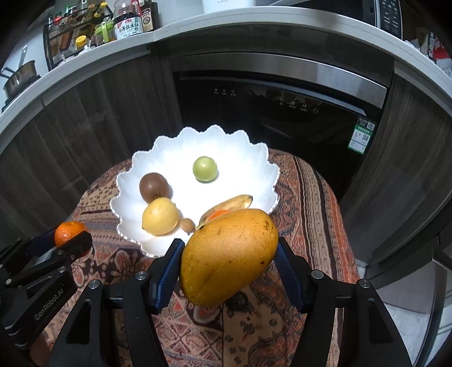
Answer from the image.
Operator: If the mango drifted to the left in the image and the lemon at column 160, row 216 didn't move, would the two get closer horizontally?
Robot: yes
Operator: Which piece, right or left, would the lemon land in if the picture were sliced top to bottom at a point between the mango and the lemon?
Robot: left
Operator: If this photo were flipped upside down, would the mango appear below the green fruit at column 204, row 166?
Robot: no
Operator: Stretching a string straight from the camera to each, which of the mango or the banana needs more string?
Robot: the banana
